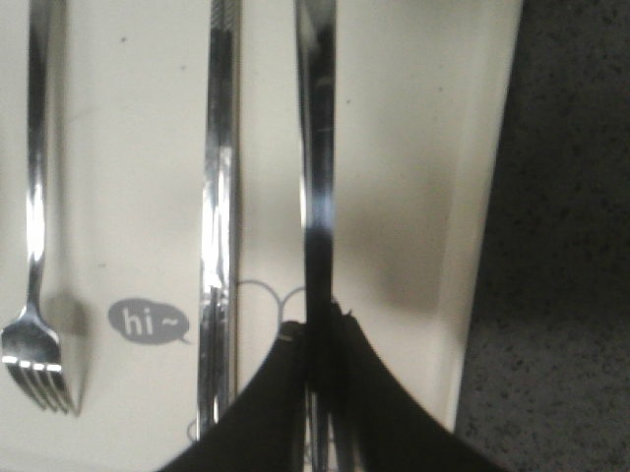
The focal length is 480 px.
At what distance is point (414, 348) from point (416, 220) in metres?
0.045

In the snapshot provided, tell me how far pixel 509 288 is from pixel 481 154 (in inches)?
1.78

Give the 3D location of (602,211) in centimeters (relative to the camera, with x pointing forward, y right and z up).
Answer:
(15.0, 8.9, 0.4)

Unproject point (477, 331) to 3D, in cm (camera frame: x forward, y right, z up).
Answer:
(16.4, 5.6, -3.6)

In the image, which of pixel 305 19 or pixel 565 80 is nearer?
pixel 305 19

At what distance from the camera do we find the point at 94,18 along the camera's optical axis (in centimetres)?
16.0

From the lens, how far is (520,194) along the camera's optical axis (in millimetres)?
152

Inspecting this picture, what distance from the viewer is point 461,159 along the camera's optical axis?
15.1 centimetres

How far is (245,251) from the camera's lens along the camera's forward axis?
17.0 cm

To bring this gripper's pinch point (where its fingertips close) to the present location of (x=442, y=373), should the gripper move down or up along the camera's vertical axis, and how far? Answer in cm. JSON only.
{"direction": "down", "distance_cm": 1.9}

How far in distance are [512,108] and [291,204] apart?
0.075m

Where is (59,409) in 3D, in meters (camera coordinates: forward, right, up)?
(0.197, -0.102, -0.075)

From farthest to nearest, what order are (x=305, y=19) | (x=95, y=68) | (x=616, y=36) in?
(x=95, y=68) > (x=616, y=36) > (x=305, y=19)

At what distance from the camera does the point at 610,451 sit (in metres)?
0.165

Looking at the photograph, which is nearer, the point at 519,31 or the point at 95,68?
the point at 519,31

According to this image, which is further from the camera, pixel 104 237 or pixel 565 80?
pixel 104 237

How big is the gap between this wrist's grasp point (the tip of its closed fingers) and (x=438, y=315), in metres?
0.060

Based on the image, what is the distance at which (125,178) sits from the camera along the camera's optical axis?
0.171m

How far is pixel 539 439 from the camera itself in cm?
16.8

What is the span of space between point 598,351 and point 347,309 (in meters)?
0.082

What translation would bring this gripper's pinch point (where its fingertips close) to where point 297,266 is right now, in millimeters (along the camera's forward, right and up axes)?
(51, -8, 17)

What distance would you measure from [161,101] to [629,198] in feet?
0.494

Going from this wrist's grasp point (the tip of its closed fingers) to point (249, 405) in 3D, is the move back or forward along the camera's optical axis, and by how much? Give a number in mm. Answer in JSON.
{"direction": "back", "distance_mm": 38}

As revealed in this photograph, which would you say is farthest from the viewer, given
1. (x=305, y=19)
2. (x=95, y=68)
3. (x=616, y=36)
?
(x=95, y=68)

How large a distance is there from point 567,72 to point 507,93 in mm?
17

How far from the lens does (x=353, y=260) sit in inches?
6.46

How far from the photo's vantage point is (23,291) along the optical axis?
18.7 cm
